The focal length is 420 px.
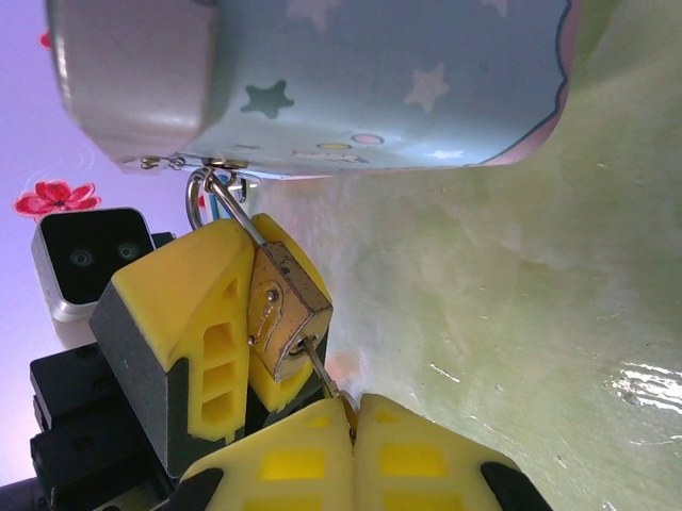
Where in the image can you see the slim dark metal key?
(318, 367)

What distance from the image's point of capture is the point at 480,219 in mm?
125

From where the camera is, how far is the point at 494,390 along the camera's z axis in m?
0.131

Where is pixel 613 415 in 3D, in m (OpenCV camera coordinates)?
(0.063, 0.037, 0.096)

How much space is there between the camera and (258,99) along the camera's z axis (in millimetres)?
61

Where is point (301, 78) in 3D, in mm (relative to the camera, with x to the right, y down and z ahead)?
(-6, -26, 59)

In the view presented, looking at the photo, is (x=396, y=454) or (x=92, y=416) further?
(x=92, y=416)

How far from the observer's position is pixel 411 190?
15.3 centimetres

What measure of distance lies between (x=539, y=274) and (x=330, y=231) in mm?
136

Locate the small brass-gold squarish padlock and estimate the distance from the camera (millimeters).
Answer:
(283, 309), 105 millimeters

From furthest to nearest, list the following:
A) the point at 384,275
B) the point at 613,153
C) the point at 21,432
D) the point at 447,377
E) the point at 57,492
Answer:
the point at 21,432 → the point at 384,275 → the point at 447,377 → the point at 57,492 → the point at 613,153

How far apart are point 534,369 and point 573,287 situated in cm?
2.9

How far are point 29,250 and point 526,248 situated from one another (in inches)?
30.57

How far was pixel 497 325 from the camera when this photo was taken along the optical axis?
126 millimetres

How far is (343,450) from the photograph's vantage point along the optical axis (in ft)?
0.222

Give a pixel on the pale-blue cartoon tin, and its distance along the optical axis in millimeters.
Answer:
(373,75), 62 millimeters

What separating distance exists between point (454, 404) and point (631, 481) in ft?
0.207

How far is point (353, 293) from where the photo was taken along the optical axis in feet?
0.710

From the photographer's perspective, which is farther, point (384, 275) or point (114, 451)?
point (384, 275)

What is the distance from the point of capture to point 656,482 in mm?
90
